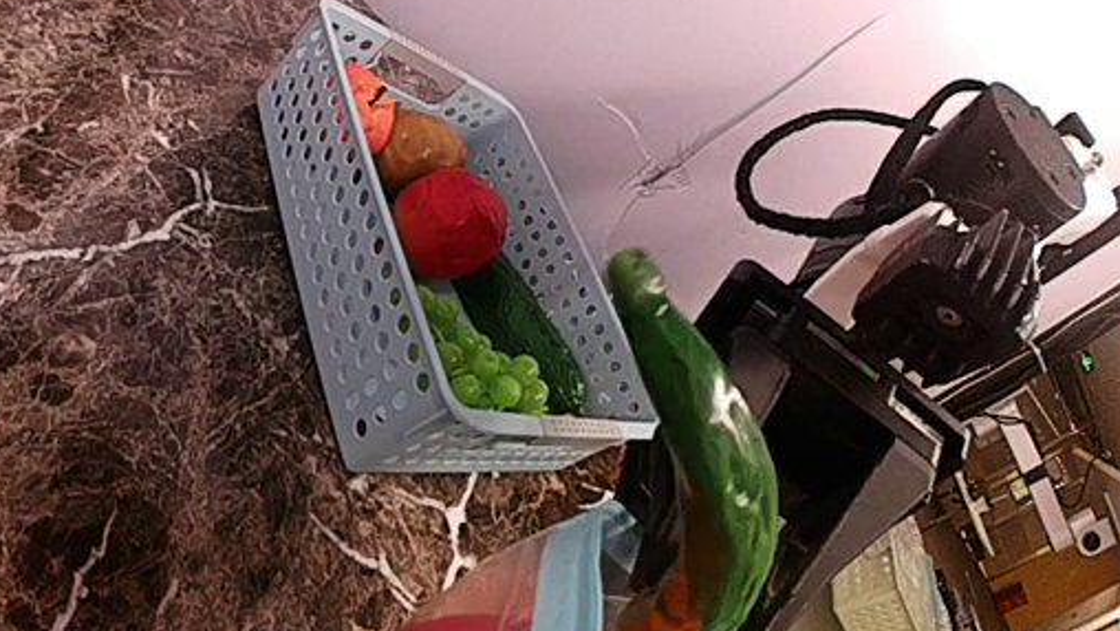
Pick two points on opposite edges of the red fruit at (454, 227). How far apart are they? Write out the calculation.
Actual size ≈ 6.7 cm
Edges: (428, 175), (475, 270)
Size in pixels = √((475 - 428)² + (270 - 175)²) = 106 px
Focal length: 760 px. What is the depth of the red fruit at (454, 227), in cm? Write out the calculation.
Distance from the camera = focal length · actual size / size in pixels = 760 · 6.7 / 106 = 48.0 cm
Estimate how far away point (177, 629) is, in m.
0.26
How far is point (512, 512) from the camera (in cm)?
45.4
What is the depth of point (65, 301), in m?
0.29
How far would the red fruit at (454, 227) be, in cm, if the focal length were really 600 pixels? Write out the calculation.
Distance from the camera = focal length · actual size / size in pixels = 600 · 6.7 / 106 = 37.9 cm
